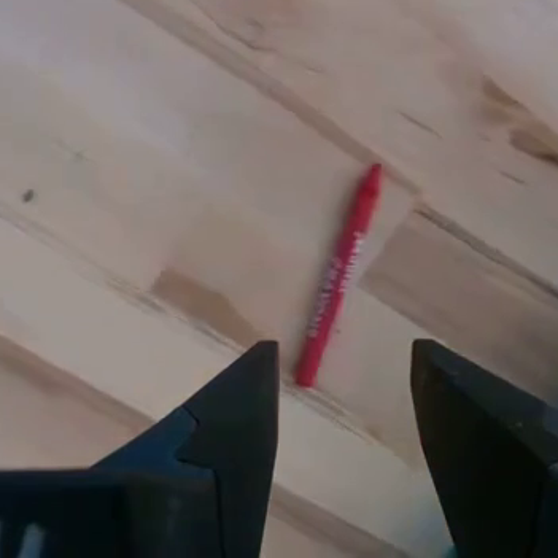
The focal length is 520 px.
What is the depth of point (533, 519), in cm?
6.2
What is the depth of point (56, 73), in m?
0.168
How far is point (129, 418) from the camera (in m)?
0.200
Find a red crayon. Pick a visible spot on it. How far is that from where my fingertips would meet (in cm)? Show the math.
Where the fingertips would meet: pixel (351, 362), depth ≈ 10.9 cm
Red crayon: pixel (364, 202), depth ≈ 18.7 cm
Ahead = object depth - fingertip depth = 18.7 - 10.9 = 7.8 cm
Right of the fingertips ≈ 1.2 cm
Down from the fingertips ≈ -4.4 cm
Total distance = √(ahead² + right² + down²) = √(7.8² + 1.2² + (-4.4)²) = 9.0 cm
